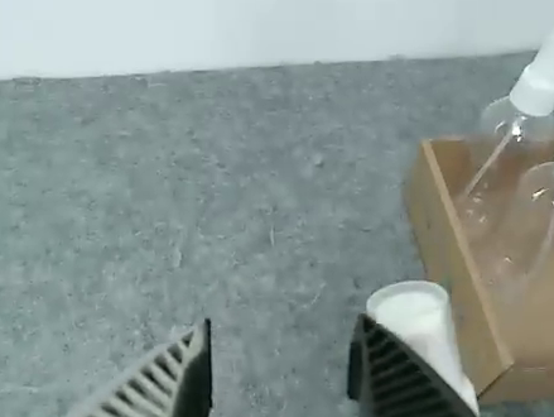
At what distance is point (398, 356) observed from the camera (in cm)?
11.0

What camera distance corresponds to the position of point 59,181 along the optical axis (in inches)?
13.34

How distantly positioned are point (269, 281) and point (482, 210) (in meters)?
0.134

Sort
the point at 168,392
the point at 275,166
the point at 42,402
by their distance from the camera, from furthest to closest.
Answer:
the point at 275,166, the point at 42,402, the point at 168,392

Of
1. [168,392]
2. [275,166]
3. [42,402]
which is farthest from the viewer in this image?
[275,166]

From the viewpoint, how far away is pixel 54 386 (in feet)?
0.887

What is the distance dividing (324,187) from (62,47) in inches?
8.28

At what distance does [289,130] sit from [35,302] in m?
0.183

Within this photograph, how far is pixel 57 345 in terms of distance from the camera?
0.924ft

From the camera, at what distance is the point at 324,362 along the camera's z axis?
0.921ft

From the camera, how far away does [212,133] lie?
1.204ft

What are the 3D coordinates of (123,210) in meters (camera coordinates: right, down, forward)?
(-0.089, 0.001, 0.328)

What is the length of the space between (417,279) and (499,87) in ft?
0.562

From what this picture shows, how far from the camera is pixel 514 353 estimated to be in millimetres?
290

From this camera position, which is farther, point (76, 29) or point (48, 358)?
point (76, 29)

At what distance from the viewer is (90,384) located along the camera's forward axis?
0.887ft

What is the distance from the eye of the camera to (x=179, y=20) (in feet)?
1.330

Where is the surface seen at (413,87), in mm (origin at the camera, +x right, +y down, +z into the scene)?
(94, -83, 402)

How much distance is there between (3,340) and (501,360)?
23.7cm

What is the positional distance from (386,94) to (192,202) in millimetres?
159

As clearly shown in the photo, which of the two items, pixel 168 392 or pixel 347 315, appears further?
pixel 347 315

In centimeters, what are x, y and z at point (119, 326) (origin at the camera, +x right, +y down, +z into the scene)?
(-8.1, 6.1, 28.8)
